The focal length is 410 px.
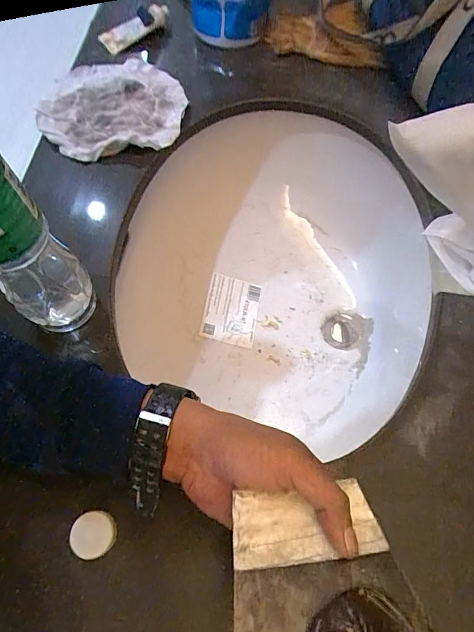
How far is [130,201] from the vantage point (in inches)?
17.79

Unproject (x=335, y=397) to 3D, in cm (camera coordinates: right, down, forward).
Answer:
(12.9, 10.7, 53.8)

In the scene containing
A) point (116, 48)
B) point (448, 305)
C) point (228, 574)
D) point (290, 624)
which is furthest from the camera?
point (116, 48)

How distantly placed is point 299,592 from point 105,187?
41.7cm

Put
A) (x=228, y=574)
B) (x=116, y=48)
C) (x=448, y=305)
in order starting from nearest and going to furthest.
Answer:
(x=228, y=574)
(x=448, y=305)
(x=116, y=48)

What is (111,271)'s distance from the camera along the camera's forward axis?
0.423 metres

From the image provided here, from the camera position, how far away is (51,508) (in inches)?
12.36

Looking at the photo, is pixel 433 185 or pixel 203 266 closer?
pixel 433 185

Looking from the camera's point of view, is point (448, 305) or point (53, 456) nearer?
point (53, 456)

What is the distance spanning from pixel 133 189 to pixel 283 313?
0.869ft

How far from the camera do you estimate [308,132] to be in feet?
1.854

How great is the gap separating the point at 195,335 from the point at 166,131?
253mm

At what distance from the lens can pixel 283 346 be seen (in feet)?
1.876

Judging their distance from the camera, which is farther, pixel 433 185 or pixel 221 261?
pixel 221 261

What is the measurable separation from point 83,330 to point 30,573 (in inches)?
7.65

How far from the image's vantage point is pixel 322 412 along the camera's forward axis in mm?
528

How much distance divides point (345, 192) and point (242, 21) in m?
0.255

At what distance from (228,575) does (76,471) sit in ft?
0.453

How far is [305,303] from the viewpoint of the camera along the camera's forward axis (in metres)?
0.602

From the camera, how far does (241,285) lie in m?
0.599

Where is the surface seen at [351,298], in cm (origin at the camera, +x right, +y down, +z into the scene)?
(17.0, -2.5, 61.2)

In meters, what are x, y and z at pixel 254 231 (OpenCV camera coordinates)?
(0.027, -0.128, 0.624)

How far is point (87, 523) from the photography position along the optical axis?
1.012 ft
